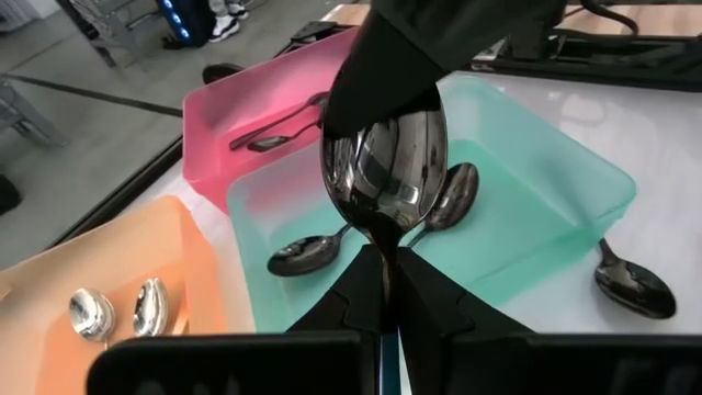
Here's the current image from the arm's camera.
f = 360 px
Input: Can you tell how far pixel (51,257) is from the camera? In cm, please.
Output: About 31 cm.
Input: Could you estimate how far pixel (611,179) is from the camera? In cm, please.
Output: Its depth is about 23 cm.
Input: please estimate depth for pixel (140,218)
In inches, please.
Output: Around 12 in.
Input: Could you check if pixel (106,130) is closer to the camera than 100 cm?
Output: no
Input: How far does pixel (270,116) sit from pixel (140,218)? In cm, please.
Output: Close to 22 cm.
